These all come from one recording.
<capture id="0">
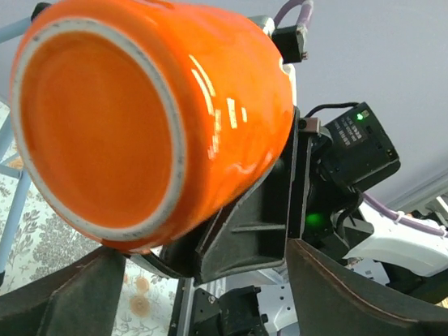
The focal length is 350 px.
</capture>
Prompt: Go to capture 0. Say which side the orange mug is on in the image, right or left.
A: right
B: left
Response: B

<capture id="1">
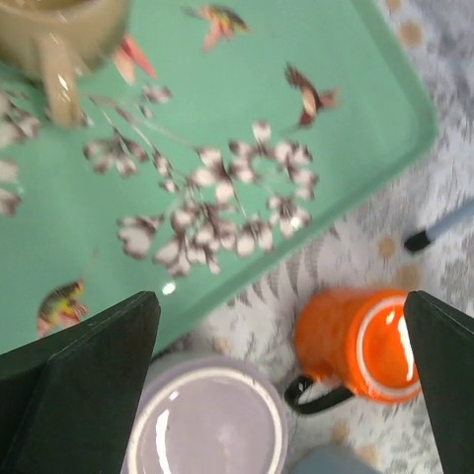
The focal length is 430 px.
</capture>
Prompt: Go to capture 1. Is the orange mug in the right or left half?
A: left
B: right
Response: B

